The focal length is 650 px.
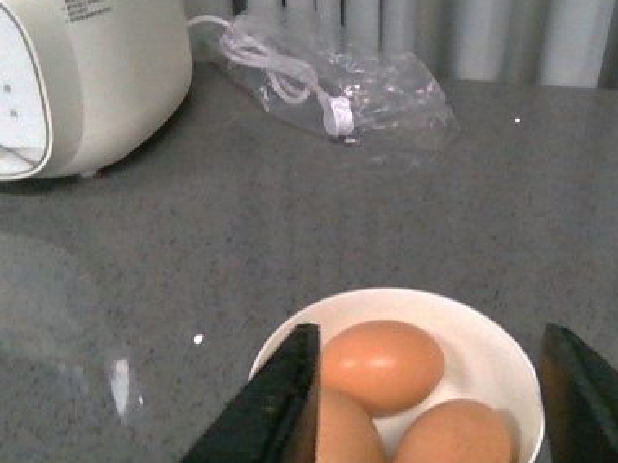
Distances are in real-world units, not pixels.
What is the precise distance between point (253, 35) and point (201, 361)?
0.36 meters

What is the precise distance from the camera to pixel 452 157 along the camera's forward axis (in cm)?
51.7

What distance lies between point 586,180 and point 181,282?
30.9 centimetres

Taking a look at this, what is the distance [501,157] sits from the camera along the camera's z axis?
0.52 metres

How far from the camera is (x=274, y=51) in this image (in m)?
0.58

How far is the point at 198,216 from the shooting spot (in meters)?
0.45

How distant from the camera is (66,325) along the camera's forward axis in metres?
0.37

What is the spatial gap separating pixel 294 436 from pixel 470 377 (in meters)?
0.23

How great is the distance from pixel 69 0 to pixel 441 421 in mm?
327

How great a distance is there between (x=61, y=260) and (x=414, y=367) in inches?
9.61

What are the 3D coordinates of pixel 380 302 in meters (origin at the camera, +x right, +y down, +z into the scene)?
(0.034, 0.033, 0.307)

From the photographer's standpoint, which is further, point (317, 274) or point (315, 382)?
point (317, 274)

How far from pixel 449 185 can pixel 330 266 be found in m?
0.13

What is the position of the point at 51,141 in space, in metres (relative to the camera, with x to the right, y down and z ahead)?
(-0.164, -0.059, 0.428)

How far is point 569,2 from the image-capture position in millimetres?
594

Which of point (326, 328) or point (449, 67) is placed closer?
point (326, 328)

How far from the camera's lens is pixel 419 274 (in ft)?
1.29

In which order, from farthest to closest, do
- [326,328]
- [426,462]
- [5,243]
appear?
1. [5,243]
2. [326,328]
3. [426,462]

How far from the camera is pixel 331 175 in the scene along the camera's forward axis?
0.49m

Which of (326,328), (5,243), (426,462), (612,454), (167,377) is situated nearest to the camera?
(612,454)

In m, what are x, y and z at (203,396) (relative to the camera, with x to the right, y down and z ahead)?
(-0.050, 0.080, 0.323)

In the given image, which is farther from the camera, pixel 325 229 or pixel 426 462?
pixel 325 229

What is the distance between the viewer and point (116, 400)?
0.32 m
